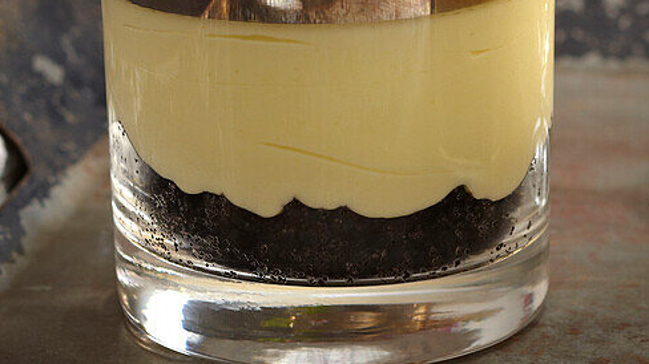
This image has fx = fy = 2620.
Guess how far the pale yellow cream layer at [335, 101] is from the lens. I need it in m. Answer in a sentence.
The camera sees the pale yellow cream layer at [335, 101] at a depth of 0.464 m.
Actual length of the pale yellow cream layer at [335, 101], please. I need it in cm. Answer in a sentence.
The span of the pale yellow cream layer at [335, 101] along its longest direction is 7.9 cm.
